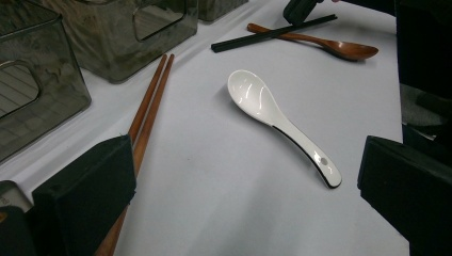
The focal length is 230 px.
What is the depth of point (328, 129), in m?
0.223
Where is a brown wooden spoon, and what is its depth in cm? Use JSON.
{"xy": [349, 50], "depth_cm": 31.3}
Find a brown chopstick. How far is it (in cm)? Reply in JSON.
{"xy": [112, 242], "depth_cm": 11.8}
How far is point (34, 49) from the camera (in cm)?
14.5
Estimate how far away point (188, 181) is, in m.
0.168
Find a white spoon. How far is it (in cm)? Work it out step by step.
Location: (249, 93)
Opposite edges: (231, 74), (339, 183)
Apparent size = √((339 − 231)² + (183 − 74)²) = 153 px
Actual size ≈ 13.3 cm
Distance from the camera = focal length × actual size / apparent size = 230 × 13.3 / 153 = 20.0 cm
